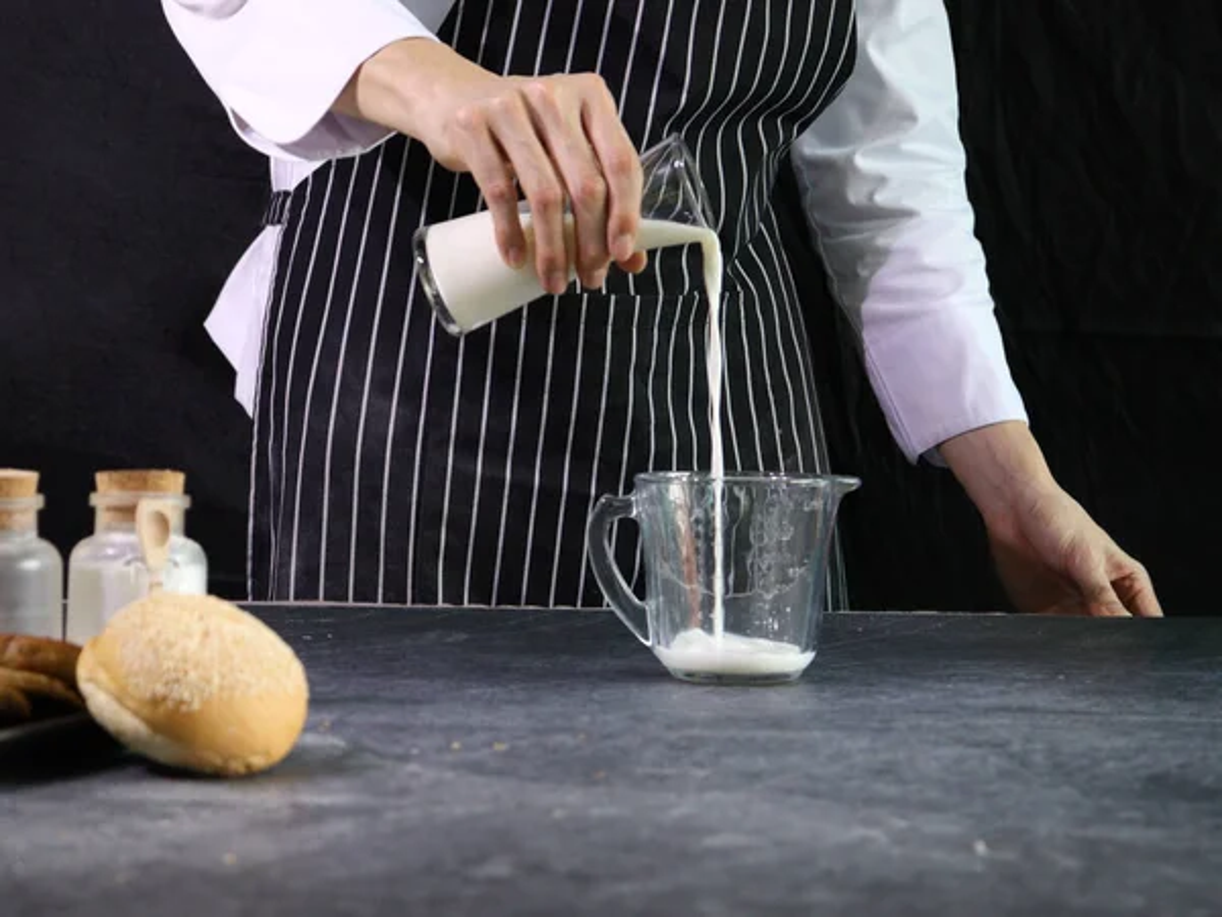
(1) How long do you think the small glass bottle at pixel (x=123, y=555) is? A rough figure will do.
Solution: 0.1 m
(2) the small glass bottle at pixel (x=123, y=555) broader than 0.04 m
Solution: yes
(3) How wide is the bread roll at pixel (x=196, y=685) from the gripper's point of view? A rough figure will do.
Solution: 0.1 m
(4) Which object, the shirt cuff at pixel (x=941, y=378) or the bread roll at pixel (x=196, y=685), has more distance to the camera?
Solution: the shirt cuff
